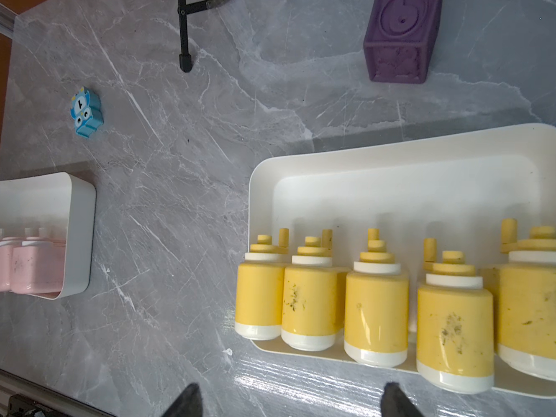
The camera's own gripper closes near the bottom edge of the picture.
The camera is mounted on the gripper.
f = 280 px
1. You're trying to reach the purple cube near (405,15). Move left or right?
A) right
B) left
A)
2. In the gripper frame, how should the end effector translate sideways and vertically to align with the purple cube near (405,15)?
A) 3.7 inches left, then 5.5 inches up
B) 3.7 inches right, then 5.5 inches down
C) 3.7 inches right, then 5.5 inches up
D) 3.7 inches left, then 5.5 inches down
C)
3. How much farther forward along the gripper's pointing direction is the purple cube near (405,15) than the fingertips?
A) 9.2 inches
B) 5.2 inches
A)
